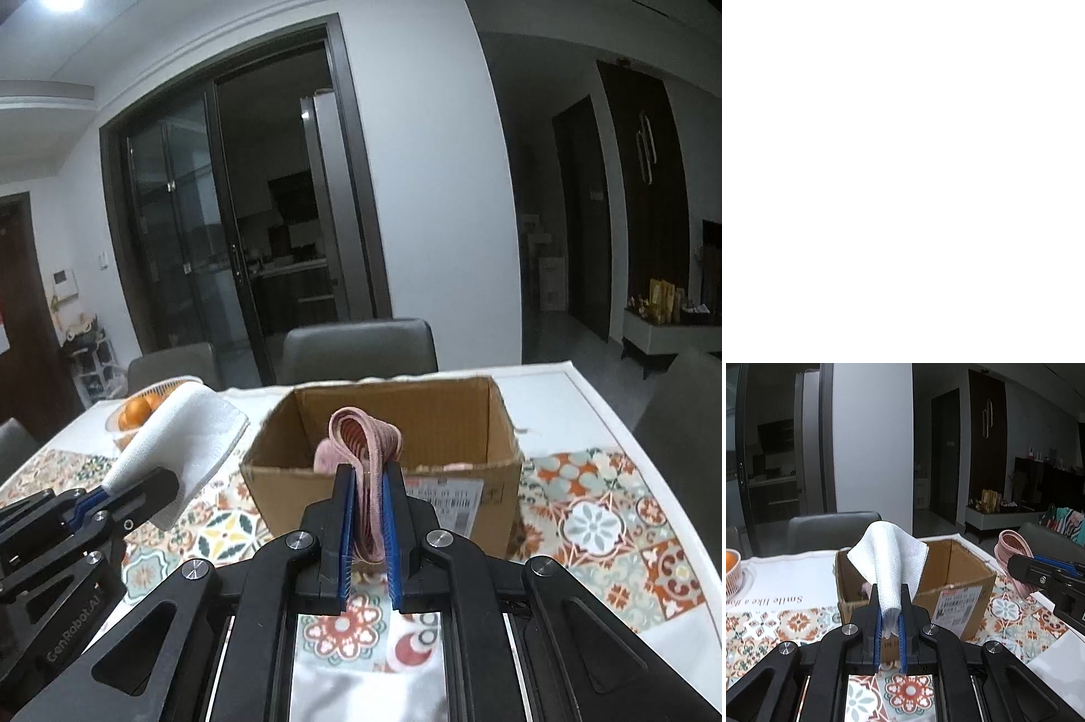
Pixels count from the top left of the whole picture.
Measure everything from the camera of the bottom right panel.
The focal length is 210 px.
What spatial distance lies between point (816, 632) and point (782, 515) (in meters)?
3.238

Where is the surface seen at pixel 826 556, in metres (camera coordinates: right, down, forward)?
(-0.257, 0.045, 0.642)

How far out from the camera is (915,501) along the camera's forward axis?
370.7 cm

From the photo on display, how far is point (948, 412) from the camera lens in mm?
2675

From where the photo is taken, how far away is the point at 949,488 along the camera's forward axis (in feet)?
10.251

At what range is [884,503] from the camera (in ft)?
4.997

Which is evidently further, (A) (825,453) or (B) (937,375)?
(B) (937,375)

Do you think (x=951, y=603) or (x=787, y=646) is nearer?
(x=787, y=646)

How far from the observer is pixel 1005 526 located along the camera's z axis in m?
2.489

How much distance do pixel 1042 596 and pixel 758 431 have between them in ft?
13.020

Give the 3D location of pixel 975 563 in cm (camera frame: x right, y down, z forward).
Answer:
(12.2, 3.7, 34.3)

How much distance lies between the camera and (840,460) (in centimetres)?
129.2

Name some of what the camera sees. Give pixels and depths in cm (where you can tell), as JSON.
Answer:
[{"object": "white folded cloth", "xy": [888, 558], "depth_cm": 11.2}, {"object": "open cardboard box", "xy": [959, 578]}]

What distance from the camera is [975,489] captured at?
2.594 m

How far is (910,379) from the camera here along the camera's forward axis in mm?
1186

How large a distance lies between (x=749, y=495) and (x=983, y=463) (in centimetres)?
266.3

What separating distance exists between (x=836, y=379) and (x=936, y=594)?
4.923ft

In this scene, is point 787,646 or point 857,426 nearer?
point 787,646
